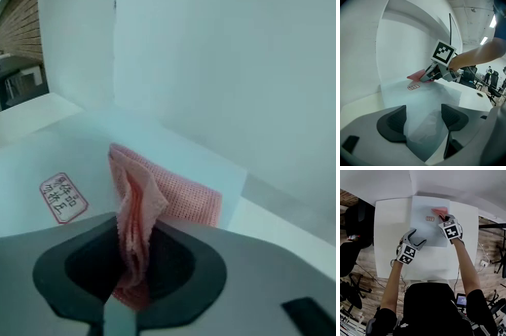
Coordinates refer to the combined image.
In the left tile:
Between pixel (179, 191) and the pink cloth at pixel (142, 216), the more distant from the lens is pixel (179, 191).
By my estimate, pixel (178, 261) is 8.2 cm from the camera.
The range from the camera to pixel (104, 39) is 17.9 cm.
Along the camera's viewing axis, pixel (156, 201) is 11.0 cm out.
Pixel (104, 39) and the pink cloth at pixel (142, 216) sit about 26.0 cm from each other.
Seen from the camera, pixel (45, 7) lies at a depth of 19.4 cm.
Measured from the camera, pixel (54, 233) is 6.9 cm away.
The z-distance from the camera to pixel (184, 195) is 13.0 cm.
